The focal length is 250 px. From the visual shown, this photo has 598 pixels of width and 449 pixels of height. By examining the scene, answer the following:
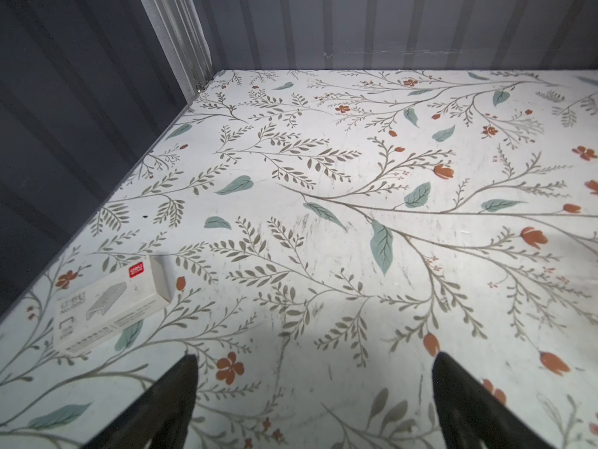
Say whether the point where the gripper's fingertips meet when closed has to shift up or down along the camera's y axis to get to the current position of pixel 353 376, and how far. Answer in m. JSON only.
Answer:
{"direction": "down", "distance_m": 0.021}

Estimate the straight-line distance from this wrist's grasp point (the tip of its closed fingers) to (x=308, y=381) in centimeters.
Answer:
4.1

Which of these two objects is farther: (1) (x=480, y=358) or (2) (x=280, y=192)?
(2) (x=280, y=192)

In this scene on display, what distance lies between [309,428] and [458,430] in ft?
0.216

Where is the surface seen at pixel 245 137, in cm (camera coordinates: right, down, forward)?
(-5.3, -8.3, 26.2)

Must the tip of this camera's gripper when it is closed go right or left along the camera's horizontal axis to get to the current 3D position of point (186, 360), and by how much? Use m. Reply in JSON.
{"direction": "left", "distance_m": 0.044}

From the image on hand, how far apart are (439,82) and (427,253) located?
22.6 centimetres

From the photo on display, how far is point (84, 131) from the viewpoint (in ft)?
0.922

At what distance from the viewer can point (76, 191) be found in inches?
10.97

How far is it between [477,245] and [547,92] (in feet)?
0.715

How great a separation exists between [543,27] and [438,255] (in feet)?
1.101

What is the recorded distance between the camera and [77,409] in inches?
5.35

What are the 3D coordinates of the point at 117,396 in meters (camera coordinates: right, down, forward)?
(-0.094, 0.083, 0.137)

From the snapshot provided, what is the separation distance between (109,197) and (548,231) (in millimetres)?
342

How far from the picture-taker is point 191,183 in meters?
0.231

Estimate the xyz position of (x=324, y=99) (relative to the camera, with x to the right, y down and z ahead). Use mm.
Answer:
(30, -134, 288)

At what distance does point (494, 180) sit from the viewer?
0.614ft

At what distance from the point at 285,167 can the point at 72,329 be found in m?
0.172

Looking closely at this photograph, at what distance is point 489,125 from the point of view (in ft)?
0.743

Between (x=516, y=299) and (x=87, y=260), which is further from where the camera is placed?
(x=87, y=260)

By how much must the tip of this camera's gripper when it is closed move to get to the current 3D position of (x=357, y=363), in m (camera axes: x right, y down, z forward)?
(0.026, 0.016, 0.035)

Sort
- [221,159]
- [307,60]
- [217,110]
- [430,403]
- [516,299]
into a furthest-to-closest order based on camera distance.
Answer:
[307,60] → [217,110] → [221,159] → [516,299] → [430,403]

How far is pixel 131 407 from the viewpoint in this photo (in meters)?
0.072

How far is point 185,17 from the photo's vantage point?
363 millimetres

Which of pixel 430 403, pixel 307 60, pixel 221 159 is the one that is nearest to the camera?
pixel 430 403

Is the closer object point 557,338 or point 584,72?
point 557,338

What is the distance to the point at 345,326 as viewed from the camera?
0.140 metres
